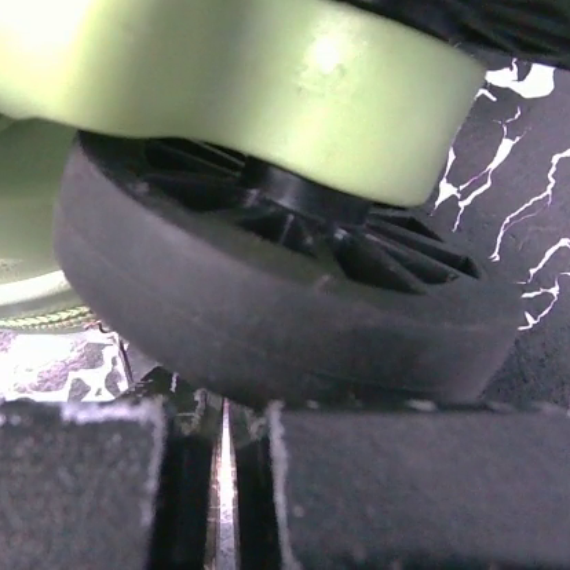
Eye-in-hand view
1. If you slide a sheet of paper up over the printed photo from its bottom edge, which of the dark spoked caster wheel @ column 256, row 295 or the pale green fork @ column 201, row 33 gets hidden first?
The dark spoked caster wheel
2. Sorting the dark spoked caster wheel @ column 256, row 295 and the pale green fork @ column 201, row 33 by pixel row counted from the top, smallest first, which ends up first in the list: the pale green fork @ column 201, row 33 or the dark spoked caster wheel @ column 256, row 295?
The pale green fork
